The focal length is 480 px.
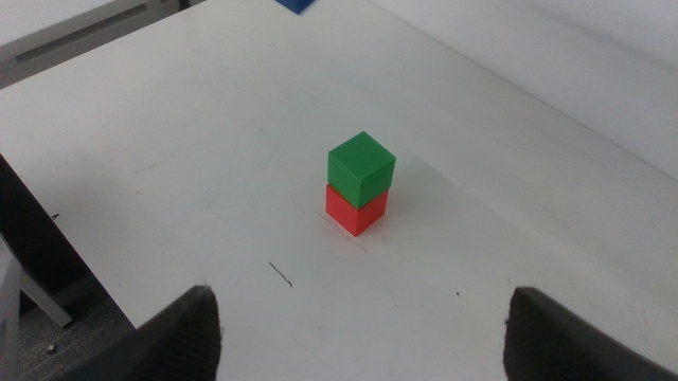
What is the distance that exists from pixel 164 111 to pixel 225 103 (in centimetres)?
8.1

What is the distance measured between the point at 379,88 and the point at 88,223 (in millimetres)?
418

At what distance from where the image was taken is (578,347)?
0.286 ft

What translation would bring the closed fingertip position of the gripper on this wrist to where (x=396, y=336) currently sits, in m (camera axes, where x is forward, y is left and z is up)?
(0.365, -0.051, -0.116)

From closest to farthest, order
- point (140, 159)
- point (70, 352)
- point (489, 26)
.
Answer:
1. point (140, 159)
2. point (489, 26)
3. point (70, 352)

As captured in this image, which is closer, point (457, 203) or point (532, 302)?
point (532, 302)

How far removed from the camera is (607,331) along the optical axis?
50.0 cm

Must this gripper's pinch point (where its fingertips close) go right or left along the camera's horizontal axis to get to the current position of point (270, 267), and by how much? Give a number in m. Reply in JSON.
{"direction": "left", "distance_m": 0.081}

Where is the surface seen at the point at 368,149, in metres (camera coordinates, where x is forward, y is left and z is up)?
(0.486, -0.029, 0.040)

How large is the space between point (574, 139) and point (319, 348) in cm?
45.1

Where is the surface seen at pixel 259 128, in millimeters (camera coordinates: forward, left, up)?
(641, 107, 81)

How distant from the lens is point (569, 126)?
674mm

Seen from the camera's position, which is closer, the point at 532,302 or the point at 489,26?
the point at 532,302

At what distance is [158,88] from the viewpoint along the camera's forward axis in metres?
0.68

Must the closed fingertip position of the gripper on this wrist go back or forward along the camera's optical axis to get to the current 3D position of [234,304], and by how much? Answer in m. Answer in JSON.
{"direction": "forward", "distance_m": 0.377}

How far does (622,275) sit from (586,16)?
323 mm

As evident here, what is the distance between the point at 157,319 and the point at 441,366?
42.2 centimetres

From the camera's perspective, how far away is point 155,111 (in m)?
0.65

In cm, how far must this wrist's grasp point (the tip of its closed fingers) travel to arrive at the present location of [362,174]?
35.2

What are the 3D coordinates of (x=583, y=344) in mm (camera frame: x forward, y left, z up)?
(88, -44, -28)

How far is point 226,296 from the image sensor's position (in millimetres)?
501

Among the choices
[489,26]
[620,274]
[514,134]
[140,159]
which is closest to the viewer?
[620,274]

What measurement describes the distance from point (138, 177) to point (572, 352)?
1.896 feet

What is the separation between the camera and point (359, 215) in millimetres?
518

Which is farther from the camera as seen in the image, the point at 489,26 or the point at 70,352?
the point at 70,352

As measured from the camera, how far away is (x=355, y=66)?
72.4 cm

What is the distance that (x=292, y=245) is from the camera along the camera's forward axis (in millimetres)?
540
